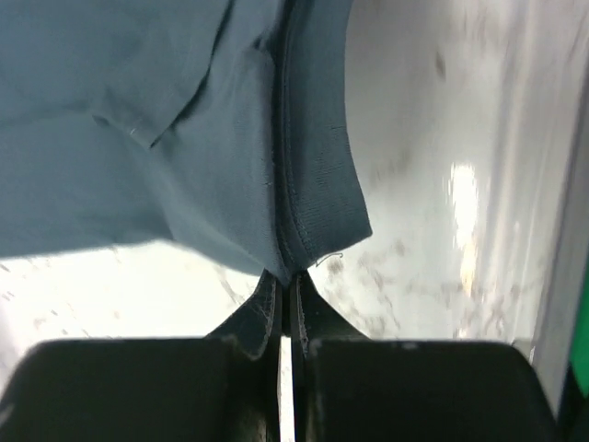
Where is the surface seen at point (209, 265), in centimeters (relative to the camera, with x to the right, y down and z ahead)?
(-7.3, 3.8, 31.4)

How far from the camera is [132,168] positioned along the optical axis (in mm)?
282

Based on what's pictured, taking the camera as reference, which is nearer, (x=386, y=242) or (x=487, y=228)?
(x=487, y=228)

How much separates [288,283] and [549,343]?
0.184 metres

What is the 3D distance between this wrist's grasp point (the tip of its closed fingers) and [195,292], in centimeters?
20.3

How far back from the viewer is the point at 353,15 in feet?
0.736

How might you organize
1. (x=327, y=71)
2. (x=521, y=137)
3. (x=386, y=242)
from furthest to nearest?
(x=386, y=242), (x=521, y=137), (x=327, y=71)

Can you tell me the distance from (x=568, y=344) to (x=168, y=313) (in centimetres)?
31.1

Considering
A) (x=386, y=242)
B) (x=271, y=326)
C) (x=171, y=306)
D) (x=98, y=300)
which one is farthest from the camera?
(x=98, y=300)

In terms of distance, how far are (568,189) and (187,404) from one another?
0.816 ft

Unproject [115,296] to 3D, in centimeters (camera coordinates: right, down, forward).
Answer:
(-18.1, 7.6, 36.5)

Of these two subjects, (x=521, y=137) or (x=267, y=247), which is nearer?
(x=267, y=247)

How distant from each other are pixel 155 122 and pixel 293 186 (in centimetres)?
16.2

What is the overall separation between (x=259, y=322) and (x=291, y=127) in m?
0.079

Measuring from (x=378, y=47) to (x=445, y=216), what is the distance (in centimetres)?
11.7

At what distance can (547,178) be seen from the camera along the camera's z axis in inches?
8.32

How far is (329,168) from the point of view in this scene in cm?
14.1

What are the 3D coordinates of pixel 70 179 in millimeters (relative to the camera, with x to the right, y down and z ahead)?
(-189, -36, 303)

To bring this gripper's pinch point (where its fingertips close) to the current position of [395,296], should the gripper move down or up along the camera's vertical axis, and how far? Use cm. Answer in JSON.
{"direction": "down", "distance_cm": 3.4}

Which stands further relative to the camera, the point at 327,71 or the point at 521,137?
the point at 521,137

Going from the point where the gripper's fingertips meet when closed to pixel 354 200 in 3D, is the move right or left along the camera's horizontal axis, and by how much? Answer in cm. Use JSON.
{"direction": "right", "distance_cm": 2.7}

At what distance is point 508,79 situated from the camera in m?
0.205

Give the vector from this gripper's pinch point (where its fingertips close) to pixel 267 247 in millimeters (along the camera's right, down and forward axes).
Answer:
(-8, -11, -11)

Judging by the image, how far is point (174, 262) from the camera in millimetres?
327

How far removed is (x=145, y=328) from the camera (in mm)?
362

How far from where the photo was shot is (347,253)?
0.267 meters

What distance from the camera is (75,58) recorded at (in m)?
0.268
